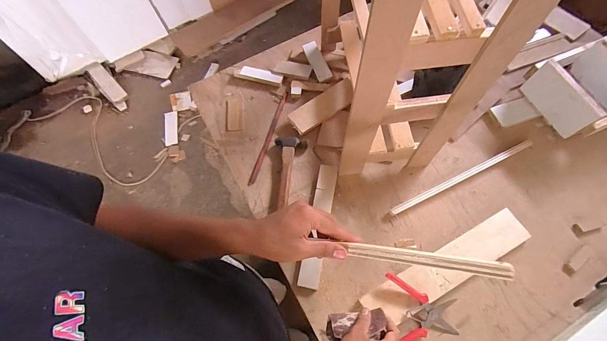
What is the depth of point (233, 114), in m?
0.867
